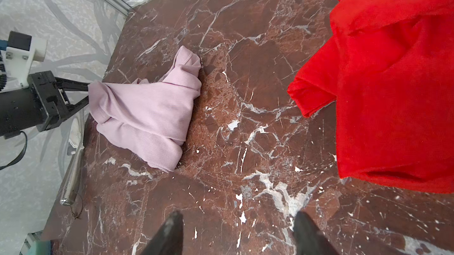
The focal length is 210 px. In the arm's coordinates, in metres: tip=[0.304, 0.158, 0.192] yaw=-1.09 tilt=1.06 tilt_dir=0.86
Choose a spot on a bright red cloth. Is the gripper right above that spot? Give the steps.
Bright red cloth: pixel (430, 75)
Spot straight below the gripper: (327, 217)
Error right in the picture ≈ 0.112 m
Error up in the picture ≈ 0.094 m
Picture right, in the arm's axes = (cos(yaw), sin(yaw)) = (cos(-1.09), sin(-1.09)) = (0.462, -0.887)
Picture up, in the arm's axes = (-sin(yaw), cos(yaw)) = (0.887, 0.462)
Move = error right × picture right + error up × picture up = 0.112 × (0.462, -0.887) + 0.094 × (0.887, 0.462) = (0.135, -0.056) m
Target = tip + move = (0.304, 0.158) + (0.135, -0.056) = (0.439, 0.102) m
Length of the move = √(0.135² + (-0.056)²) = 0.146 m
Lined up (within 0.02 m)? 0.146 ≥ 0.02, so no
